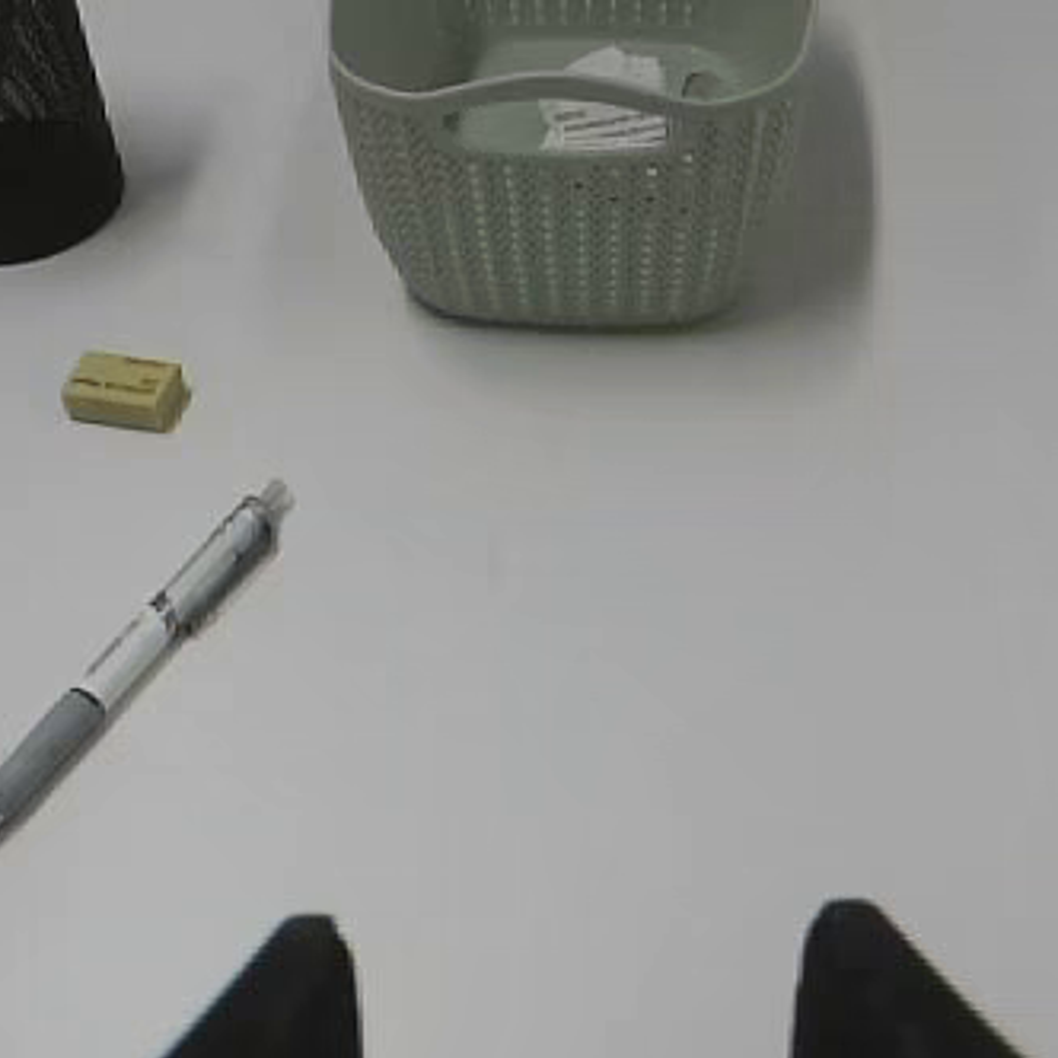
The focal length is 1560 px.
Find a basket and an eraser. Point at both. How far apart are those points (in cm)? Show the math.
Basket: at (508, 231), depth ≈ 48.8 cm
Eraser: at (113, 390), depth ≈ 49.5 cm
Difference in the image plane ≈ 13.4 cm
Depth difference = 49.5 − 48.8 = 0.7 cm
Straight-line distance = √(difference in the image plane² + depth difference²) = √(13.4² + 0.7²) = 13.4 cm
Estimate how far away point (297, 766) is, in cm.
41.9
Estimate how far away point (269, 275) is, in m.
0.546
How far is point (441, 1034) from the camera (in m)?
0.372
